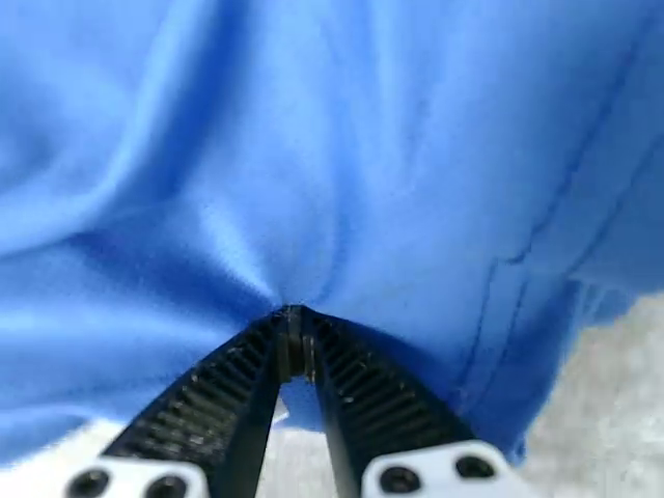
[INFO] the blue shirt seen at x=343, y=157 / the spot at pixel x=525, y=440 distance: 0.094 m
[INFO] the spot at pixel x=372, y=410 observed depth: 0.090 m
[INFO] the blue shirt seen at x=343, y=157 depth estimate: 0.104 m
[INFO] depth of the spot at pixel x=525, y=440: 0.132 m
